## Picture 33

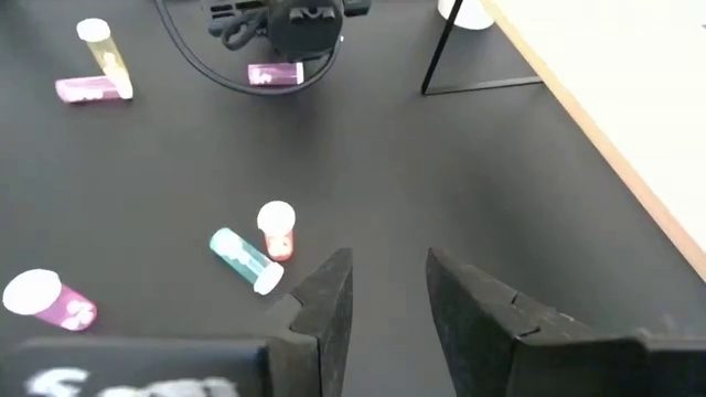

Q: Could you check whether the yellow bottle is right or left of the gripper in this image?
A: left
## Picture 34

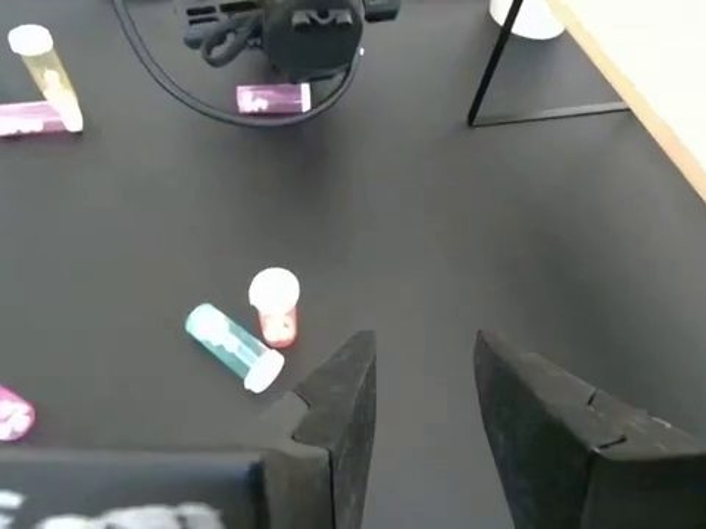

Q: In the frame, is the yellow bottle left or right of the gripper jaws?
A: left
